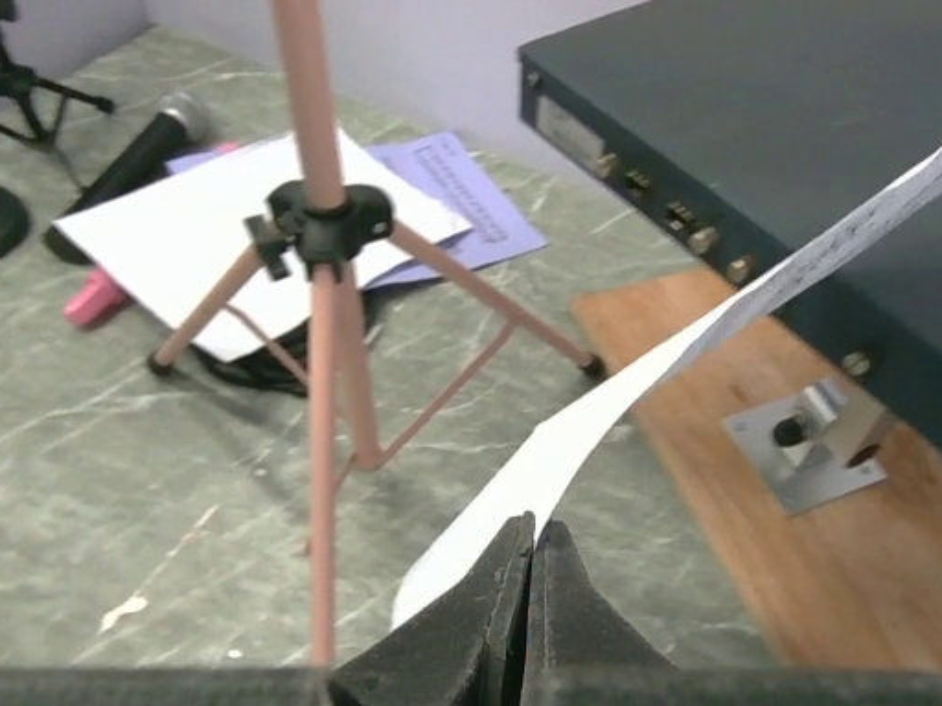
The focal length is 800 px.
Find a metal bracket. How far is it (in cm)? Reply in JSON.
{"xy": [792, 432], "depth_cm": 60.9}
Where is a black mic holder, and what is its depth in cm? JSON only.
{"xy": [15, 81], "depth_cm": 71.9}
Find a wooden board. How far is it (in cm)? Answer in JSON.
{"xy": [884, 580], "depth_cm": 59.0}
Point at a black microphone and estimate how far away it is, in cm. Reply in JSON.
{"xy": [179, 127], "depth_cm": 78.7}
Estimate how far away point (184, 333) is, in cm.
56.8
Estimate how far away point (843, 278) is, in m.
0.324
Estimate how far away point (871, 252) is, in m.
0.335
